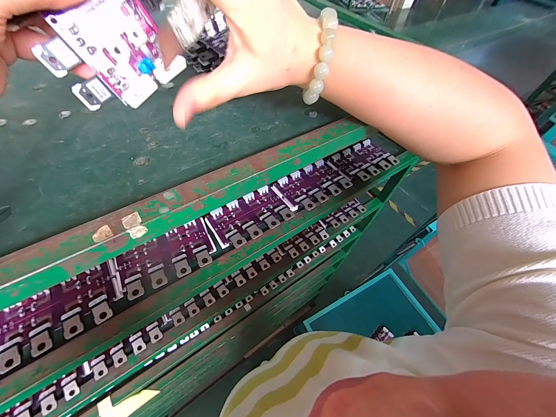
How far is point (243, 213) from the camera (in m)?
0.310
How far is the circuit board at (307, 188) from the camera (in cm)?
35.6
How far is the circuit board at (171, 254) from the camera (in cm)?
27.8
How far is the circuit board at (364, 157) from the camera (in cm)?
39.7
